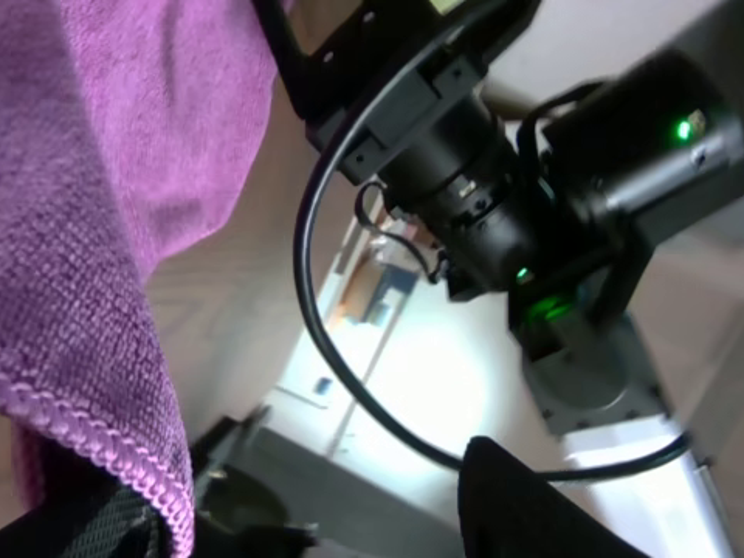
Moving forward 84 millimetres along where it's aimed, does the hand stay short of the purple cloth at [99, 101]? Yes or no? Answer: yes
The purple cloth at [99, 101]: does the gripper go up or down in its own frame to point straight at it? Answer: up
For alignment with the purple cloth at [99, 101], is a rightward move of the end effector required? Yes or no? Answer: no
